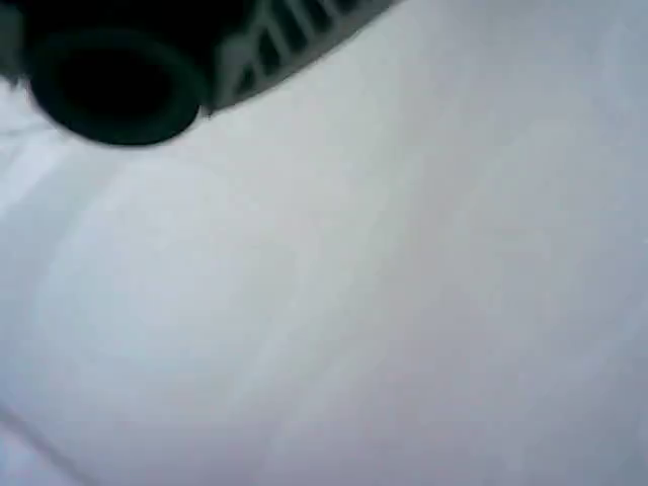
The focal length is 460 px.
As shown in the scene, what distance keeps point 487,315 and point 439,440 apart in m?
0.078

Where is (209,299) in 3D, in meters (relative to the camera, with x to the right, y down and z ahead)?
(-0.070, 0.031, 0.252)

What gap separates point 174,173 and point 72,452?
166mm

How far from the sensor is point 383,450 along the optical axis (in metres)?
0.263

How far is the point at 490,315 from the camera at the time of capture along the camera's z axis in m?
0.260

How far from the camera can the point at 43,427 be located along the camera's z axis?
0.254 meters

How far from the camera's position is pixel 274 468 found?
260 millimetres

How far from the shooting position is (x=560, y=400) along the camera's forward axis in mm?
265

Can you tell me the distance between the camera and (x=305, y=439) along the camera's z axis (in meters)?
0.260

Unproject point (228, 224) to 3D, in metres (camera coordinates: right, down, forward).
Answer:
(-0.058, -0.010, 0.249)

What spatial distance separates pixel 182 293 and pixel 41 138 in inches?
4.27

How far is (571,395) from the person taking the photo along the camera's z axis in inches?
10.44

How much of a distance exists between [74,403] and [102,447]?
0.029 metres

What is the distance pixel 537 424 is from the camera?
26.6 cm
